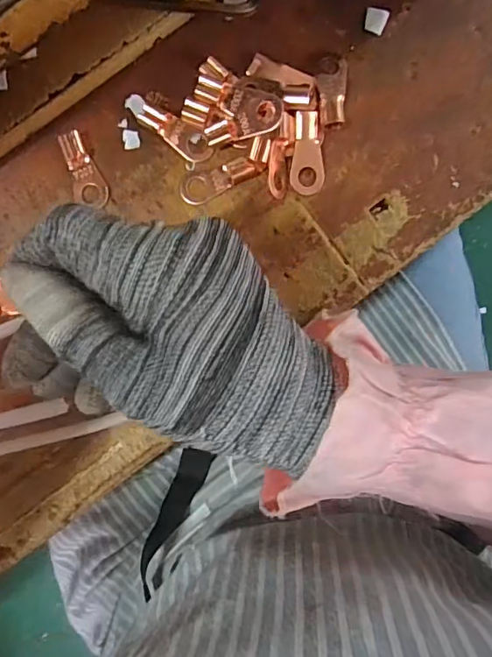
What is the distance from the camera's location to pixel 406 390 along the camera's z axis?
0.192 m

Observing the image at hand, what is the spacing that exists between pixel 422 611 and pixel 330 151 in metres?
0.218

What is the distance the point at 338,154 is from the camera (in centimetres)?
27.2

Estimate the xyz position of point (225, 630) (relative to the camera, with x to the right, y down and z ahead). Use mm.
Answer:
(-9, 125, 211)

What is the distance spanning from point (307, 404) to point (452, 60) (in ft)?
0.702

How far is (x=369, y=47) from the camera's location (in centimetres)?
26.9

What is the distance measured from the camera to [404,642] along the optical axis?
183 millimetres

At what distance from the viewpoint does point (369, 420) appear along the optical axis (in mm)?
175

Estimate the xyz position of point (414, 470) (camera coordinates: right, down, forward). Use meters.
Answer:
(0.061, 0.051, 0.184)

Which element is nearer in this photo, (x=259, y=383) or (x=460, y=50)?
(x=259, y=383)

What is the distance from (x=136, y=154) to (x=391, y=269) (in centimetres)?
15.0

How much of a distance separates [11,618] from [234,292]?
112.4 centimetres

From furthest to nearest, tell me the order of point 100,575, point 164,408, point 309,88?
point 100,575 → point 309,88 → point 164,408

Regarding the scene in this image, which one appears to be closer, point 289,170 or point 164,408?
point 164,408

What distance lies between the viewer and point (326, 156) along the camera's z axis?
272 millimetres

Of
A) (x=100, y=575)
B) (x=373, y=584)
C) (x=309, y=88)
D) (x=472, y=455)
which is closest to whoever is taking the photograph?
(x=472, y=455)

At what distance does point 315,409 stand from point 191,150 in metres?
0.168

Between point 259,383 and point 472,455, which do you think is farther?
point 472,455

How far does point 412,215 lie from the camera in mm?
274

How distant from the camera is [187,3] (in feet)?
0.842

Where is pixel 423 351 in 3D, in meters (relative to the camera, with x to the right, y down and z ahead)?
(0.157, 0.021, 0.452)

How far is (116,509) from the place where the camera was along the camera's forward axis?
0.390 m

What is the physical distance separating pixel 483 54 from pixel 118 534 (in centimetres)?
39.6
